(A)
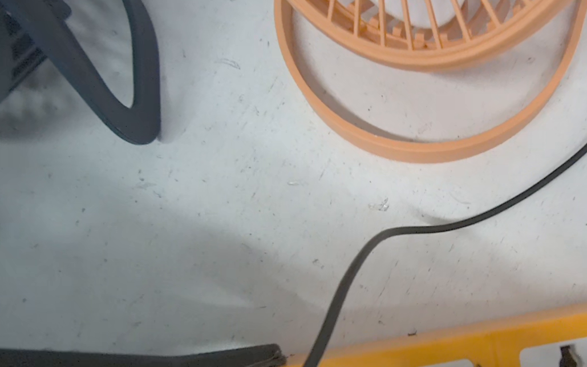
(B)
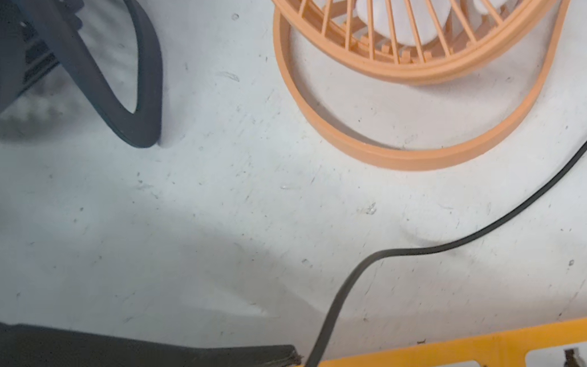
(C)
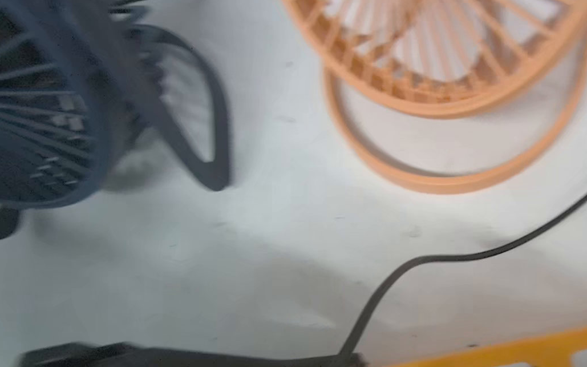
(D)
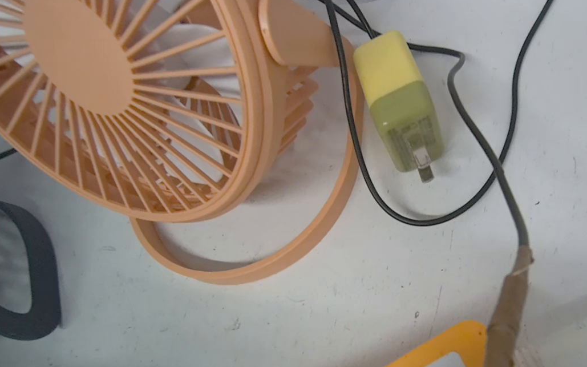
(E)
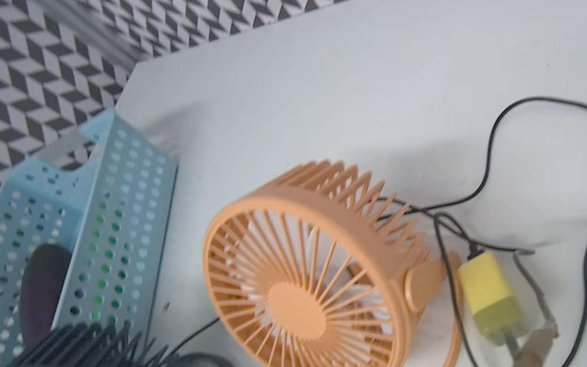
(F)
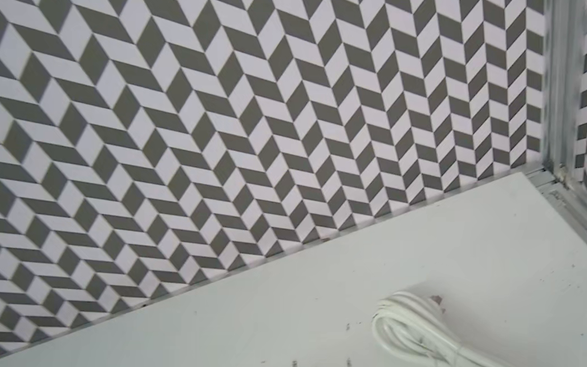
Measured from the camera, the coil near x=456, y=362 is 26 centimetres away.
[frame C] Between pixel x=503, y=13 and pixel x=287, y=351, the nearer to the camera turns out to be pixel x=503, y=13.
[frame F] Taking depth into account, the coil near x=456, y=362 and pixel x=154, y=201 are 36 centimetres apart.
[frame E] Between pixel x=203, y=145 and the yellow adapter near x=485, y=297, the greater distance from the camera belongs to pixel x=203, y=145.
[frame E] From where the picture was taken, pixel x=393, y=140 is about 35 centimetres away.
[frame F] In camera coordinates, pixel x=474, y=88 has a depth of 42 centimetres.
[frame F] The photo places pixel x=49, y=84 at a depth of 42 centimetres.
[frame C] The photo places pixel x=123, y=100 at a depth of 19 centimetres.
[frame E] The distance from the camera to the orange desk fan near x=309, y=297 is 21 centimetres.
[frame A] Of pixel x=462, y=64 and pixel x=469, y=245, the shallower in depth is pixel x=462, y=64.
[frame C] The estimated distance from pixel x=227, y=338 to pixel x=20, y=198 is 11 centimetres.
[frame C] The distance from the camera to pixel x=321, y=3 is 16 centimetres.
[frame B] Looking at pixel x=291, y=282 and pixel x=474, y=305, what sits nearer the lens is pixel x=474, y=305.
